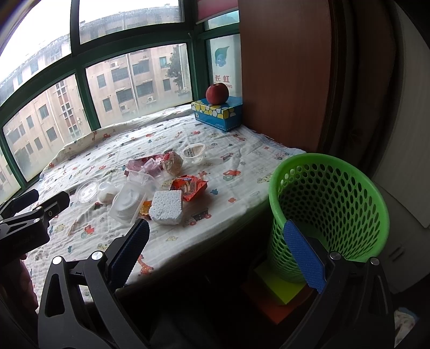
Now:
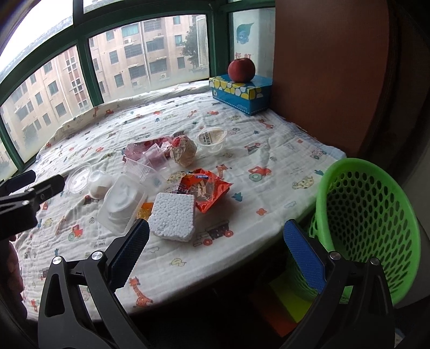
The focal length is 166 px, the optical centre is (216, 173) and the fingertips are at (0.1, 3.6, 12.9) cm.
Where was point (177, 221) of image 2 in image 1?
[170, 208]
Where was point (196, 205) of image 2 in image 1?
[183, 198]
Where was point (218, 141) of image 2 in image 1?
[198, 153]
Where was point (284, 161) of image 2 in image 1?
[251, 164]
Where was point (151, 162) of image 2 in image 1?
[149, 172]
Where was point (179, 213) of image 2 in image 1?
[171, 203]
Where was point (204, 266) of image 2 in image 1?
[191, 237]
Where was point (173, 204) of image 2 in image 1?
[167, 197]
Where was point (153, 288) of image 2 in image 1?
[155, 258]
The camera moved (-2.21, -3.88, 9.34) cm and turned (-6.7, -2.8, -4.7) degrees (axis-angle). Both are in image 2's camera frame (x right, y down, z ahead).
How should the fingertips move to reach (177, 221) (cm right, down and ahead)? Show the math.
In image 1: (170, 208)
Lens distortion: small
With the camera's turn undone = (170, 208) rotated by (6.7, 2.8, 4.7) degrees = (177, 184)
Parallax in y = 184 - 221 = -37 px
Pixels from centre = 184 - 173 = 11 px
Depth = (focal length * move down - pixels from centre * move ahead) / parallax = (166 * (-3.88) - 11 * 9.34) / (-37) = (-644.08 - 102.74) / (-37) = -746.82 / (-37) = 20.2 cm
Right of the camera ~ -5.1 cm
Down from the camera ~ 6.1 cm
Offset = (right, down, depth) - fingertips = (-5.1, 6.1, 20.2) - (0.1, 3.6, 12.9) = (-5.2, 2.5, 7.3) cm
Between the fingers? no
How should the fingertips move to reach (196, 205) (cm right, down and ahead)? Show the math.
In image 1: (183, 198)
Lens distortion: small
With the camera's turn undone = (183, 198) rotated by (6.7, 2.8, 4.7) degrees = (191, 176)
Parallax in y = 176 - 205 = -29 px
Pixels from centre = 176 - 173 = 3 px
Depth = (focal length * move down - pixels from centre * move ahead) / parallax = (166 * (-3.88) - 3 * 9.34) / (-29) = (-644.08 - 28.02) / (-29) = -672.1 / (-29) = 23.2 cm
Right of the camera ~ -3.0 cm
Down from the camera ~ 4.6 cm
Offset = (right, down, depth) - fingertips = (-3.0, 4.6, 23.2) - (0.1, 3.6, 12.9) = (-3.1, 1.0, 10.3) cm
Between the fingers? no
